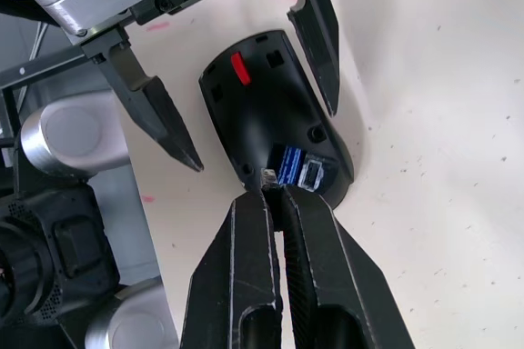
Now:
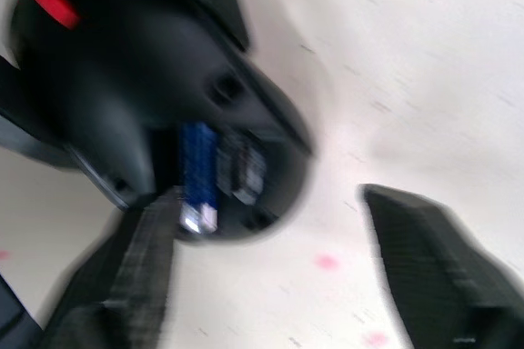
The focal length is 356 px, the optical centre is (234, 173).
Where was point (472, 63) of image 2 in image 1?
[476, 161]
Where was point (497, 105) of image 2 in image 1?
[487, 190]
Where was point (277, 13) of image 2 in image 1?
[368, 104]
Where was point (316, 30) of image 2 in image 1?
[389, 119]
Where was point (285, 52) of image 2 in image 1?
[367, 126]
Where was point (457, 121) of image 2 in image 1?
[461, 193]
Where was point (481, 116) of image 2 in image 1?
[476, 194]
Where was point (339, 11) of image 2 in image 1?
[405, 112]
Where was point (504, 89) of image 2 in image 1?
[493, 181]
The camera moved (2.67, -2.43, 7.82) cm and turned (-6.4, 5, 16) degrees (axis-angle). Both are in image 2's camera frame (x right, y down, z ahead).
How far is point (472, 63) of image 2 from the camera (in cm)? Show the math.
Match in image 1: (476, 161)
Lens distortion: too large to triangulate
Estimated depth ~ 10.4 cm
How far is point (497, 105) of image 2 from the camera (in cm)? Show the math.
Match in image 1: (487, 190)
Lens distortion: too large to triangulate
Estimated depth ~ 10.6 cm
